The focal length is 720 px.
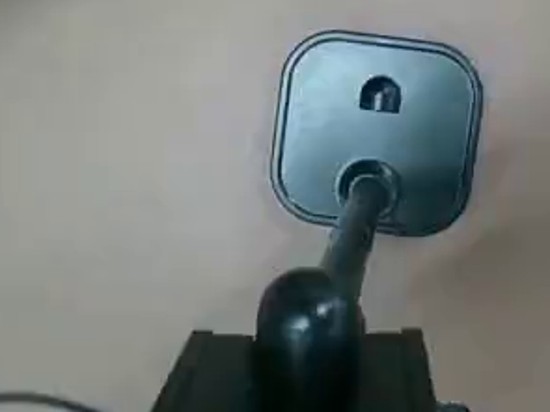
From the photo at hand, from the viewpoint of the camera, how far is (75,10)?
47.7 centimetres

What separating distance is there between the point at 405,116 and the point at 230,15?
0.131 m

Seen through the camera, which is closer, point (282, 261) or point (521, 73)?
point (521, 73)

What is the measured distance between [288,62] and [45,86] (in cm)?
16.4

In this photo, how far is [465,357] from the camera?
0.465 m

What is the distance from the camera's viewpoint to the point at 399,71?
16.98 inches

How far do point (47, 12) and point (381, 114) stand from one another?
9.03 inches

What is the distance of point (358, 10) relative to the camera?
449 mm

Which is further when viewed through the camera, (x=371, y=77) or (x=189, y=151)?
(x=189, y=151)

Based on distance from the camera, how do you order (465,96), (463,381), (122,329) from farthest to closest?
(122,329) > (463,381) > (465,96)

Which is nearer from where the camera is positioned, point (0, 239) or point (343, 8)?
point (343, 8)

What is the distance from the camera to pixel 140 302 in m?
0.494

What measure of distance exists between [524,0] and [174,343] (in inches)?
12.51

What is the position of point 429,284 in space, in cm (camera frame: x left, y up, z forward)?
(-10.0, -5.0, 46.3)

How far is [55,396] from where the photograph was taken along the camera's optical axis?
0.510 metres

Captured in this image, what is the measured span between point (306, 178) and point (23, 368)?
232 mm

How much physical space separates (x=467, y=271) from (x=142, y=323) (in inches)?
8.47

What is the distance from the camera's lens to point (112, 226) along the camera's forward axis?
0.490m

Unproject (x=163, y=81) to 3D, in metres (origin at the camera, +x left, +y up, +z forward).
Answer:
(0.072, 0.082, 0.474)

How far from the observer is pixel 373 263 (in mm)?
467

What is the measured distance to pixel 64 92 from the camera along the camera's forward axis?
48.5 centimetres

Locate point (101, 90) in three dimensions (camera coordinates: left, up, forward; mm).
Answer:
(112, 76, 481)

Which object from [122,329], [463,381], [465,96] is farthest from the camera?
[122,329]
